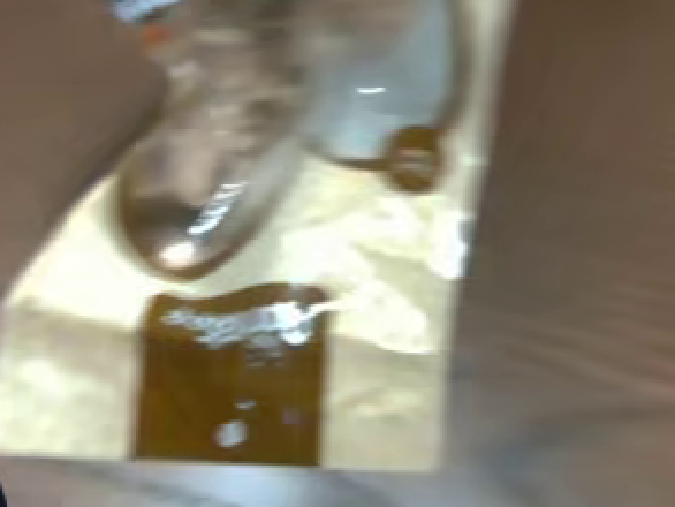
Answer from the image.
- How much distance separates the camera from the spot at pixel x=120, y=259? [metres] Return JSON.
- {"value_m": 0.247}
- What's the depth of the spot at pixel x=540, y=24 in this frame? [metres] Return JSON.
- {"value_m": 0.267}
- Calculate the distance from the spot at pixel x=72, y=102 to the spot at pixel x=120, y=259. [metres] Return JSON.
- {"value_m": 0.068}
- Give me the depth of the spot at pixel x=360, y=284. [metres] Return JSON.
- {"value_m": 0.277}
